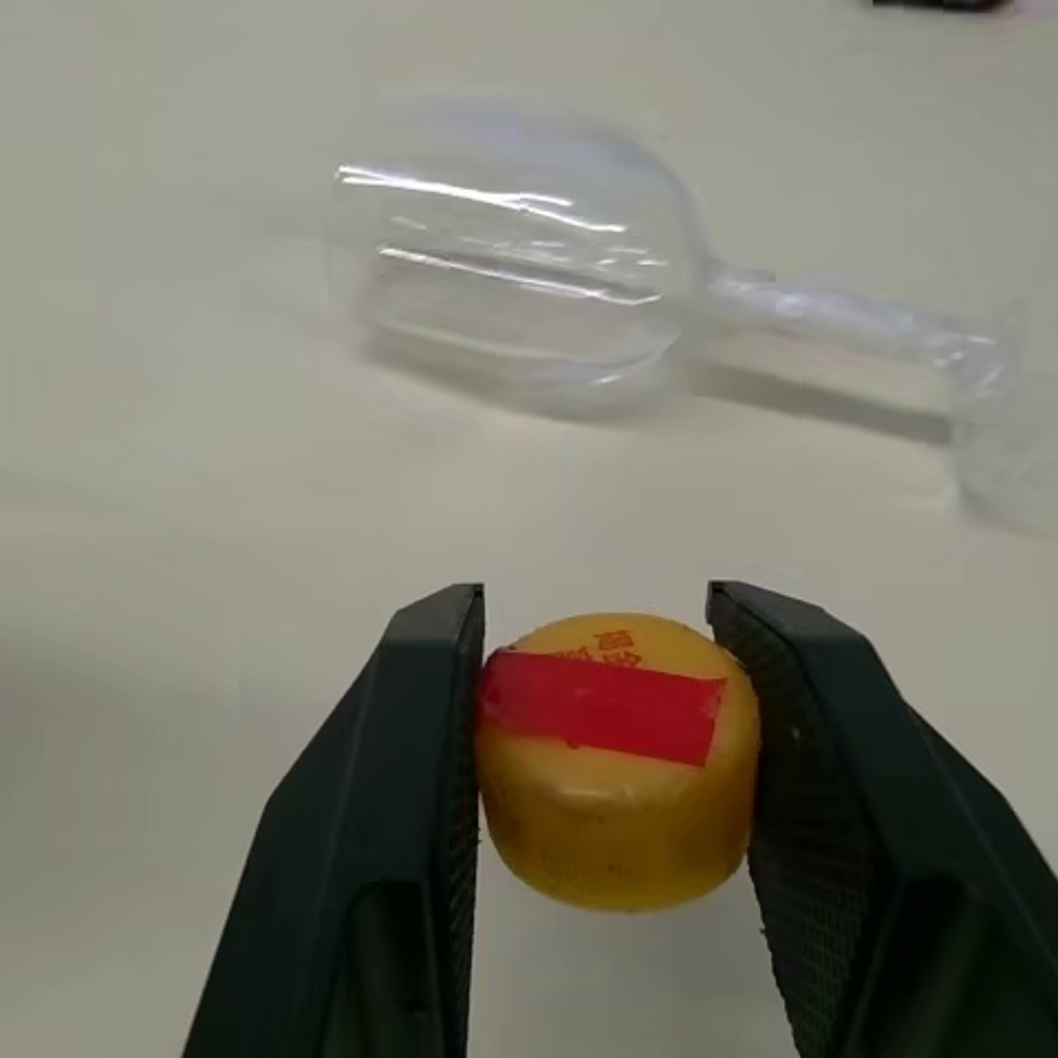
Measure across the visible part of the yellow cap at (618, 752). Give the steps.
Real size: about 2.8 cm
Opposite edges: (618, 613), (618, 911)
Size in pixels = 911 - 613 = 298 px
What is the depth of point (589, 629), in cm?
8.6
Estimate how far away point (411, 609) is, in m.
0.088
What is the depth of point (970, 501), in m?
0.215
